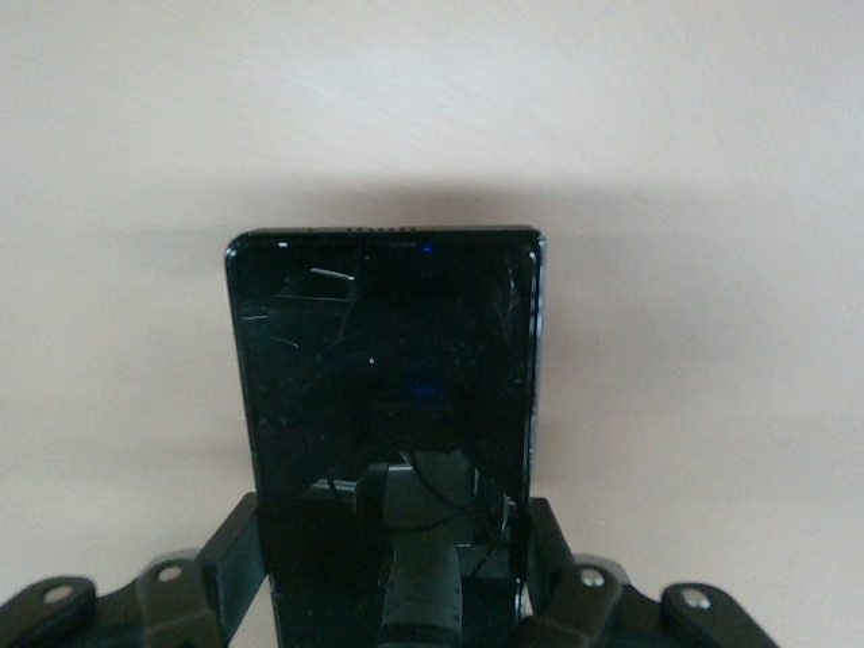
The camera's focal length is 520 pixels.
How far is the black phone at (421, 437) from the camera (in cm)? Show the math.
Actual size ≈ 6.8 cm
Edge pixels: (250, 437), (532, 437)
Apparent size = 532 - 250 = 282 px
Distance = focal length · actual size / apparent size = 520 · 6.8 / 282 = 12.5 cm
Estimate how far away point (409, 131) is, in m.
0.166
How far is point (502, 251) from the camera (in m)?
0.111
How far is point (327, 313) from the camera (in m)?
0.116
